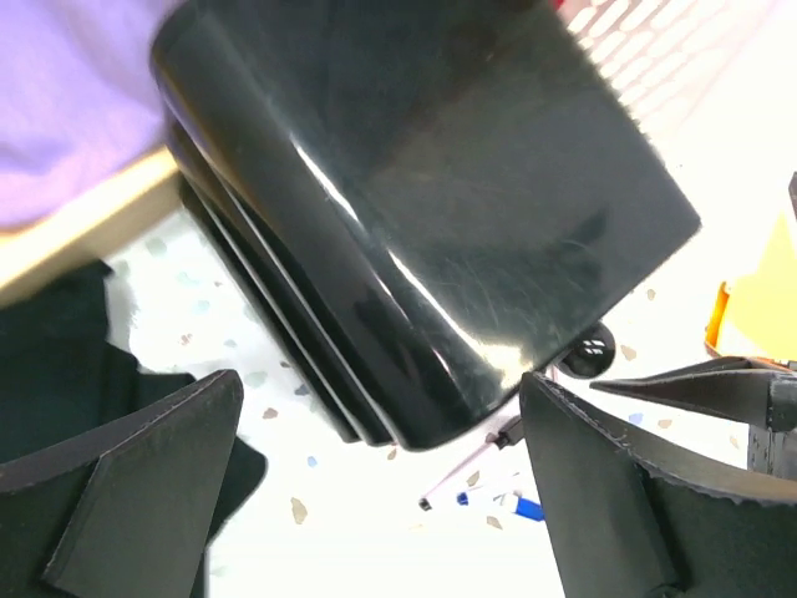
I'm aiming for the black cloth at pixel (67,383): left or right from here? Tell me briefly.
The black cloth at pixel (67,383) lies to the gripper's left.
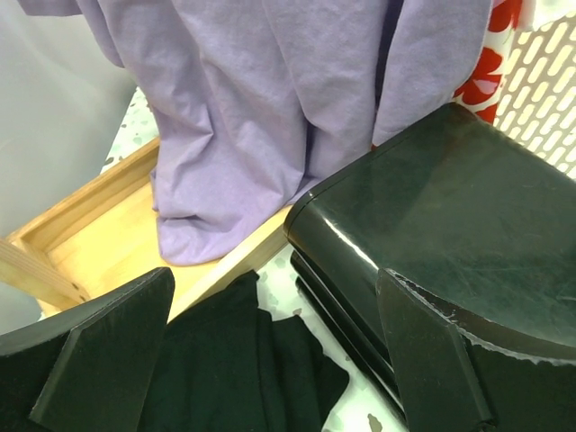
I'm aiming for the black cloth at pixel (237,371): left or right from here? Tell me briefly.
The black cloth at pixel (237,371) lies to the gripper's left.
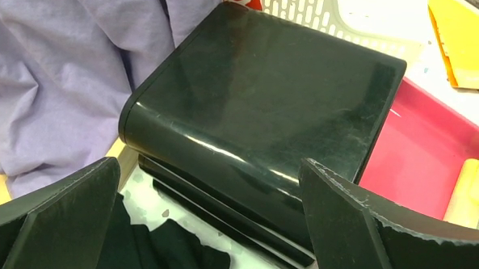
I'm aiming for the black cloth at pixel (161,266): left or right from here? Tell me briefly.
The black cloth at pixel (161,266) lies to the gripper's left.
